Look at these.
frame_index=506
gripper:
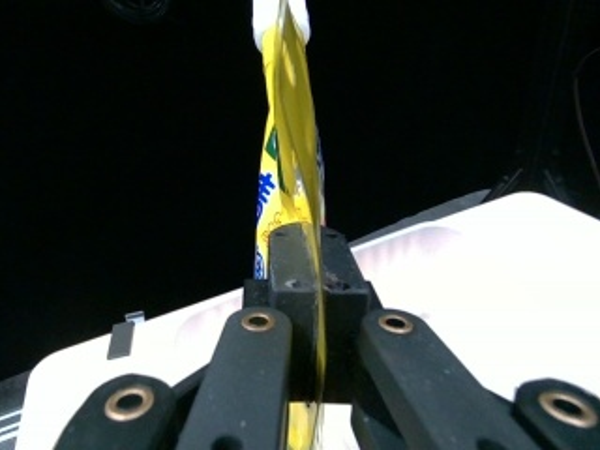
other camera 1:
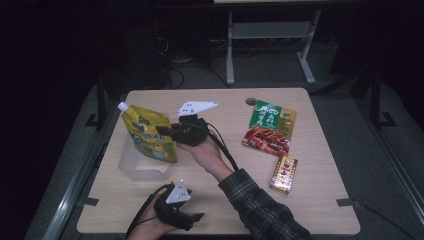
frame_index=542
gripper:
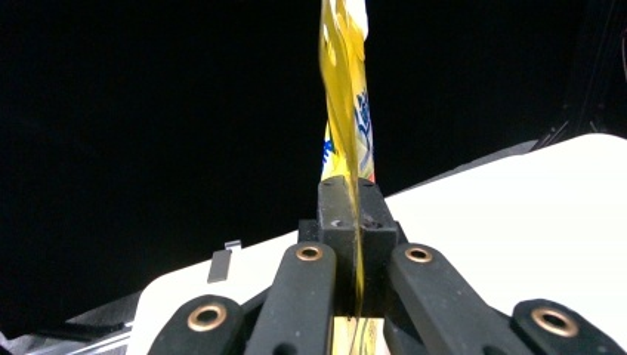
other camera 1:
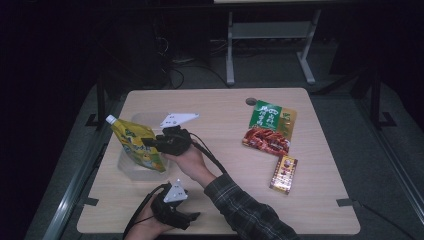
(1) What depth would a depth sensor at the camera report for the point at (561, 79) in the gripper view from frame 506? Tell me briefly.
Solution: About 1133 millimeters.
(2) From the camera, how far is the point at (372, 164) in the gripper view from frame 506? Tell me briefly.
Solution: 1114 millimeters or so.
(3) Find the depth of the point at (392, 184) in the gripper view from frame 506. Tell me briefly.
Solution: Depth: 1179 millimeters.
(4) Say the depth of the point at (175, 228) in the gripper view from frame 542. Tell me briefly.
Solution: Roughly 884 millimeters from the viewpoint.
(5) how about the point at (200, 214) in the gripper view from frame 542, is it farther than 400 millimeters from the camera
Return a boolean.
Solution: true
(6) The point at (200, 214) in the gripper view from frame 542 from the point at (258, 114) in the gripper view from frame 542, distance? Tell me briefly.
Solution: Roughly 324 millimeters in a straight line.
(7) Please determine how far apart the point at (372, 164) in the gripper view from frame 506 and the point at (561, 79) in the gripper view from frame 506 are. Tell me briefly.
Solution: approx 540 millimeters
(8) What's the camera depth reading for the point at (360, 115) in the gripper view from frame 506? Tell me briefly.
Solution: It's 1031 millimeters away.
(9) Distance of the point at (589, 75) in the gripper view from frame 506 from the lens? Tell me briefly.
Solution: Its depth is about 1119 millimeters.
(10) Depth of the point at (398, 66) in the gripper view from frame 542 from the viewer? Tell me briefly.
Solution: Somewhere near 876 millimeters.
